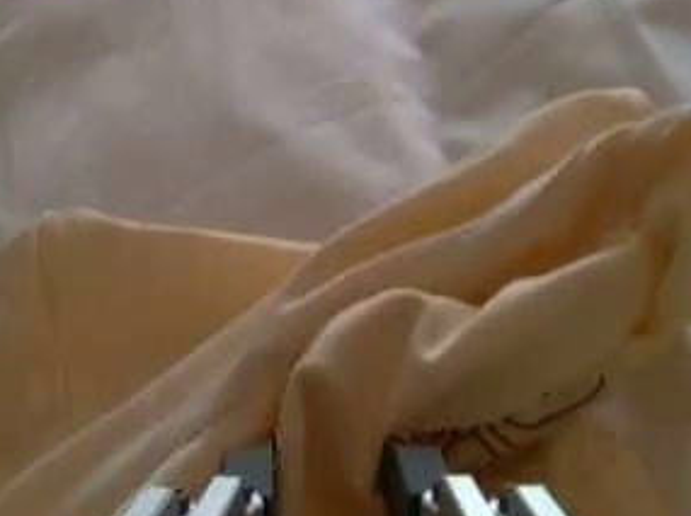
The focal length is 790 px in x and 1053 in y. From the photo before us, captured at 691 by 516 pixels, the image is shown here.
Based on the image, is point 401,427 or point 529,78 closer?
point 401,427

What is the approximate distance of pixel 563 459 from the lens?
241mm

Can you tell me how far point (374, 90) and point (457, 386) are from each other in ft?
0.57

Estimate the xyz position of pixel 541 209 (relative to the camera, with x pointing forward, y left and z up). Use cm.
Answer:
(24.0, -5.8, 1.1)

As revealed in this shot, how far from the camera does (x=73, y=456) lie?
0.917 ft

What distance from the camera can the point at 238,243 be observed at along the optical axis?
1.025ft

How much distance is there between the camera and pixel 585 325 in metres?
0.23

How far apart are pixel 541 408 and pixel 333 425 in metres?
0.06

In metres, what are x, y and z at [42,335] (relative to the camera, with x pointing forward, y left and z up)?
(0.325, 0.128, -0.025)

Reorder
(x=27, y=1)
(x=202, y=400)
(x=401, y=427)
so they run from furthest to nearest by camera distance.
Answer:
(x=27, y=1), (x=202, y=400), (x=401, y=427)

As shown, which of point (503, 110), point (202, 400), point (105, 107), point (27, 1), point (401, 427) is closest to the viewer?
point (401, 427)

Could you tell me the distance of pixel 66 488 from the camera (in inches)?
10.93

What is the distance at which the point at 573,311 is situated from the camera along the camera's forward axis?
0.23 meters

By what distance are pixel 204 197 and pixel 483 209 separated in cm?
15.3

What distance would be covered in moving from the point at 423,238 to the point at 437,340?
0.04 m

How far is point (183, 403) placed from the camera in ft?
0.89

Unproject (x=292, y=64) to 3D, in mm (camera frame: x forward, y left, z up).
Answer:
(403, 28, 75)

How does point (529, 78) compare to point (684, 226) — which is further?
point (529, 78)

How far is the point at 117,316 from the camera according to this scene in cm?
32.1

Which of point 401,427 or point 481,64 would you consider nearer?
point 401,427

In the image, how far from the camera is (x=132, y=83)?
441 millimetres

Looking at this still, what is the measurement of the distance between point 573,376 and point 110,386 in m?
0.18

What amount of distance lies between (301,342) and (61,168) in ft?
0.75
